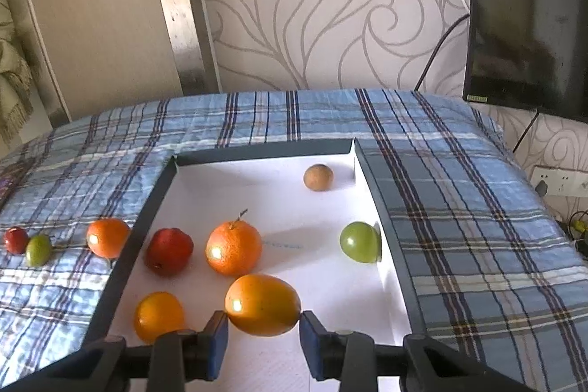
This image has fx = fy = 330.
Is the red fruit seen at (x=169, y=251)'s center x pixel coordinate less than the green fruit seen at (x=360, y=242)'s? Yes.
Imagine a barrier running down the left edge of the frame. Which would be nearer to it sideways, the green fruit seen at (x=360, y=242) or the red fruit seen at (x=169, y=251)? The red fruit.
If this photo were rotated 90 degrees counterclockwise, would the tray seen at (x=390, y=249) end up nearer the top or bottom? Top.
